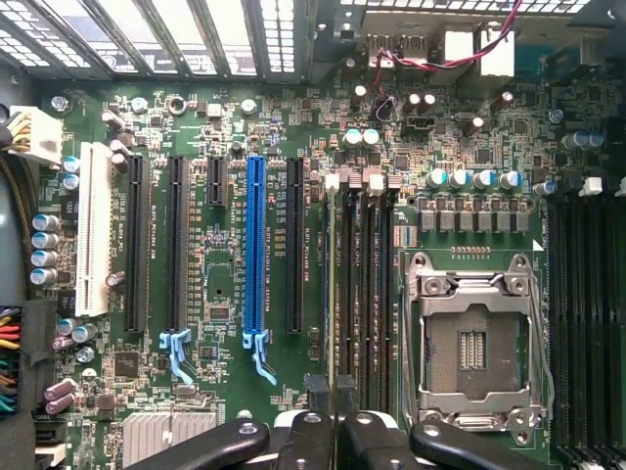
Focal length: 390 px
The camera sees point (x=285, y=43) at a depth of 171 mm.
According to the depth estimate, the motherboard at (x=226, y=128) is 209 mm from the camera.
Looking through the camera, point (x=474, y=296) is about 203 mm away.
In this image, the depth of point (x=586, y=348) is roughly 209 mm.
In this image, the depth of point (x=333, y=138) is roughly 211 mm.
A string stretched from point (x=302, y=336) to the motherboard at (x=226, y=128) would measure 119 mm.
